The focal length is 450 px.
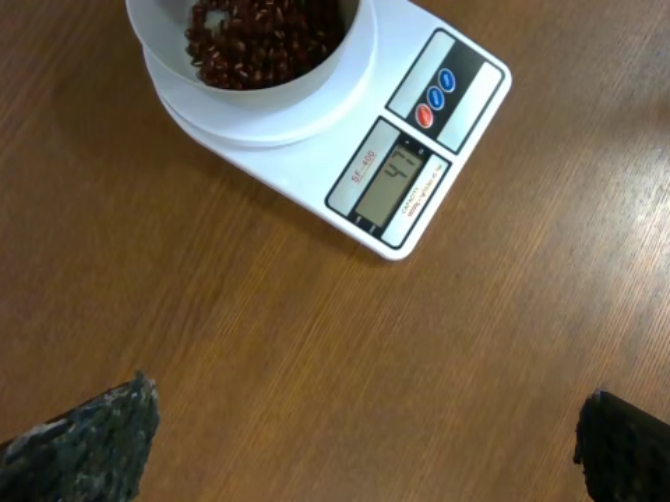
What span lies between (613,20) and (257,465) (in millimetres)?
391

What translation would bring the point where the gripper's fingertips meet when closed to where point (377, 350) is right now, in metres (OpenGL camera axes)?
(0.020, -0.030, -0.193)

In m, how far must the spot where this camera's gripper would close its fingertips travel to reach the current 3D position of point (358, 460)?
0.208

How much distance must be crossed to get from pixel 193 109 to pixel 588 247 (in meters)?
0.266

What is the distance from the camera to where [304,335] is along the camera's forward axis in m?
0.292

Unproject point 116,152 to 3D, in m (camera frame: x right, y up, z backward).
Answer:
(-0.145, 0.066, -0.317)

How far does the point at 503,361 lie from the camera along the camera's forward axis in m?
0.282

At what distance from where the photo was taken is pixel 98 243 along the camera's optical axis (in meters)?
0.309

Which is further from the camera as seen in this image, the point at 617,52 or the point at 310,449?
the point at 617,52

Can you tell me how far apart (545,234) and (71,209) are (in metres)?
0.314

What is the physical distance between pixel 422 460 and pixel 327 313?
10.9 cm

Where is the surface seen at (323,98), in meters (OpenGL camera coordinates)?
(-0.006, 0.091, -0.272)

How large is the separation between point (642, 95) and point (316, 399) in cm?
30.8

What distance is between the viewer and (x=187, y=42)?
0.276 meters

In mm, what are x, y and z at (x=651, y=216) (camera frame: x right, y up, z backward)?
(216, 23, -289)

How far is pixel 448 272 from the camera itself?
292 millimetres

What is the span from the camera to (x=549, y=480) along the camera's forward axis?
0.271m

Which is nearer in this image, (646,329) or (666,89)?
(646,329)

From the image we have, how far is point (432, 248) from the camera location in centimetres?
29.5

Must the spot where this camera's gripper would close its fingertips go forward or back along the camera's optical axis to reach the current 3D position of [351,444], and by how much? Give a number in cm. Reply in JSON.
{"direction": "forward", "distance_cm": 18.6}

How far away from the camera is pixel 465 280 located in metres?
0.291

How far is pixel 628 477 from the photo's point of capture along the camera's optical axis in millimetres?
77

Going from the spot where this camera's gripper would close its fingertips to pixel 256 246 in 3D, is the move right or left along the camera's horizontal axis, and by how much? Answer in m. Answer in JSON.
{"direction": "left", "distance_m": 0.058}

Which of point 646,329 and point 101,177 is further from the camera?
point 101,177

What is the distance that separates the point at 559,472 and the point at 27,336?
346 mm
